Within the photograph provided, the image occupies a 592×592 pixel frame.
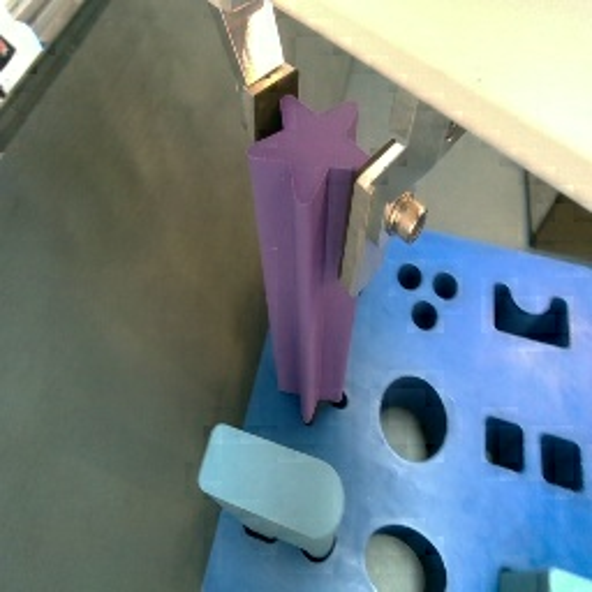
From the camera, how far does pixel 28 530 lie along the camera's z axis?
0.18 meters

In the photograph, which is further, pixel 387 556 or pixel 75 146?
pixel 387 556

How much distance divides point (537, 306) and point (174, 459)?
266mm

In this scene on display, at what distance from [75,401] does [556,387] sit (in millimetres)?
298

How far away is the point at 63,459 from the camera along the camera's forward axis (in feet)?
0.63

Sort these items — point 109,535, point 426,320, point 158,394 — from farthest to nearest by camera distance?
point 426,320 → point 158,394 → point 109,535

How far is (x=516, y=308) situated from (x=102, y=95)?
309mm

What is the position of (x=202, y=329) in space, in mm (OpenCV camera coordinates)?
(-63, 17, 262)

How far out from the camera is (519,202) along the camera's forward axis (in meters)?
0.36

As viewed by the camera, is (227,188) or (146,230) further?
(227,188)

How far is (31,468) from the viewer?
182 millimetres

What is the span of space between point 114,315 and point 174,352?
4.3cm

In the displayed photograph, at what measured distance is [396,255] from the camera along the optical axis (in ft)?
0.94

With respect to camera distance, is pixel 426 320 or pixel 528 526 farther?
pixel 426 320

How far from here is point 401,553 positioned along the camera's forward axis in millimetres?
244

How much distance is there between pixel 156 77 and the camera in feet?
0.87

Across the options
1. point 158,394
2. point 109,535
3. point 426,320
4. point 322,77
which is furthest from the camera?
point 322,77

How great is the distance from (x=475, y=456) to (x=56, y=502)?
0.789ft

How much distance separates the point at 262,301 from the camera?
305 millimetres

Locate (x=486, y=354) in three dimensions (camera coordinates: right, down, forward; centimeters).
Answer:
(13.6, 2.9, 24.8)

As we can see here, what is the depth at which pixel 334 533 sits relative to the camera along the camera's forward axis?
0.13 metres

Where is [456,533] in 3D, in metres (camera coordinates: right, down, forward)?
(0.097, 0.102, 0.208)
